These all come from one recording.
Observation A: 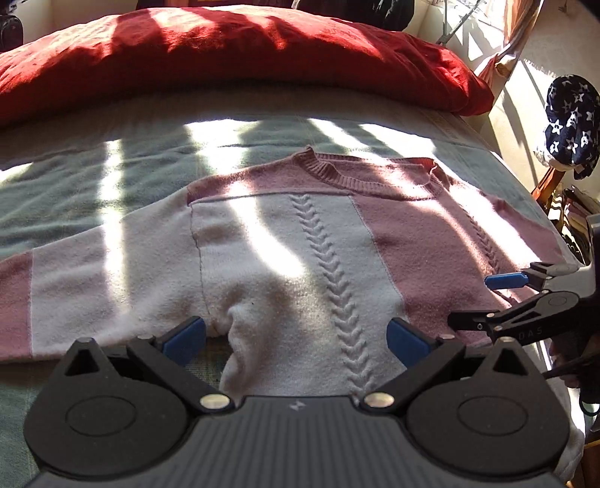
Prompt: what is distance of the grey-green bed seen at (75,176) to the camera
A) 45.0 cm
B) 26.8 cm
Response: B

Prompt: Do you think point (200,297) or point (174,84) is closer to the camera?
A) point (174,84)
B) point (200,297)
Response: B

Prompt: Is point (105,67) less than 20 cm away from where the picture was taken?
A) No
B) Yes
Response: A

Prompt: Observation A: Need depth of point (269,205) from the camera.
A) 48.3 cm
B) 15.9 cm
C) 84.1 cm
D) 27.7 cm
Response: D

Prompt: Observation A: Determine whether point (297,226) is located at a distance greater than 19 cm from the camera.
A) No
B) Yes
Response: B

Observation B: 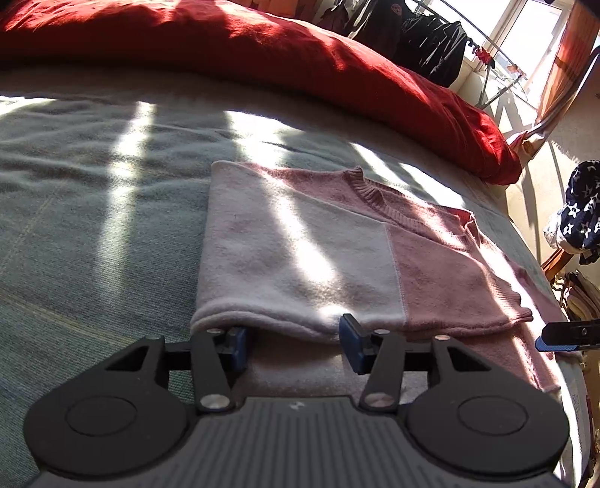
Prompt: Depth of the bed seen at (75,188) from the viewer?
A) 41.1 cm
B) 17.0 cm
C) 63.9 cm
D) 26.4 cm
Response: B

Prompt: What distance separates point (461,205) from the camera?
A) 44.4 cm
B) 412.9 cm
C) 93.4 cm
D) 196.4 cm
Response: A

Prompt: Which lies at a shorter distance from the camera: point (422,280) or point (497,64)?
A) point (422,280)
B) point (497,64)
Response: A

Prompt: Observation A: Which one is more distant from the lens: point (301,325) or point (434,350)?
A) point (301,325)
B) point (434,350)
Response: A

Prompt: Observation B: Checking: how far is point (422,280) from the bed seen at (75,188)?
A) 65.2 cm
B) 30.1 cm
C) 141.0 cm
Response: B

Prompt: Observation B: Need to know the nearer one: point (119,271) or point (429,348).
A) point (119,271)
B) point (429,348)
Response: B

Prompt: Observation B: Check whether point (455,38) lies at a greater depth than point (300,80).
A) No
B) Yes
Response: B

